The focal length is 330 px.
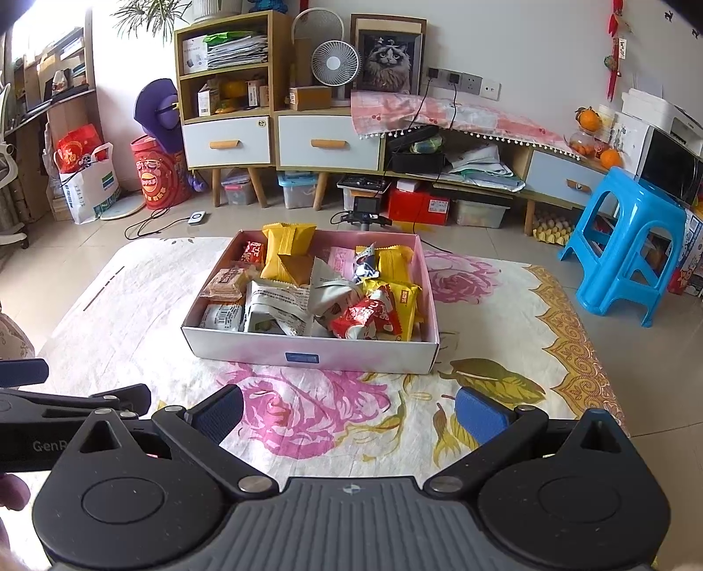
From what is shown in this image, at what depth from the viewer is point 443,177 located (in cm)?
106.4

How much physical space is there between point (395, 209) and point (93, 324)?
1.052 m

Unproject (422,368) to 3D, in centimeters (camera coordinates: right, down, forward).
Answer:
(6.7, 5.7, 31.1)

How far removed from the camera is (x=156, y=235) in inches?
44.08

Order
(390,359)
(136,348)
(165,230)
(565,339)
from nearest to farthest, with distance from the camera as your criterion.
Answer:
(390,359), (136,348), (565,339), (165,230)

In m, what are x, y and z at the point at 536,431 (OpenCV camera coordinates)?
(0.050, 0.033, 0.074)

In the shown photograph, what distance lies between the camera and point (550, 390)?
0.303m

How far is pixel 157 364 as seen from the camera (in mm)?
314

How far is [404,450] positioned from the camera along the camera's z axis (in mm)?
260

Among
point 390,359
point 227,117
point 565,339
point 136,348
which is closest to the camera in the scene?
point 390,359

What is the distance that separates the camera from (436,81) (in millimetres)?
1030

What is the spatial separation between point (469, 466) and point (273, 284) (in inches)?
11.94

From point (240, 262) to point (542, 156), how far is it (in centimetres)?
111.3

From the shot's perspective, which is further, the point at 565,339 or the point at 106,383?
the point at 565,339

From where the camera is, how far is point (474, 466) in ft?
0.202

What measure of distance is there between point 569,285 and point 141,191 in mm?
2075

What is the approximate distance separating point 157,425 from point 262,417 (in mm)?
219

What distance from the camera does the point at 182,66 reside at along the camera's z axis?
840 millimetres

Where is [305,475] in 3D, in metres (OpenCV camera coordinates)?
(-0.039, 0.134, 0.240)

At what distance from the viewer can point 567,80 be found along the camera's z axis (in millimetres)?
903

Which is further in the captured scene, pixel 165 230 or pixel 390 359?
pixel 165 230

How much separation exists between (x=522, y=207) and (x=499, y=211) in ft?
0.751

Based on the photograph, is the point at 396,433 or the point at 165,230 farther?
the point at 165,230
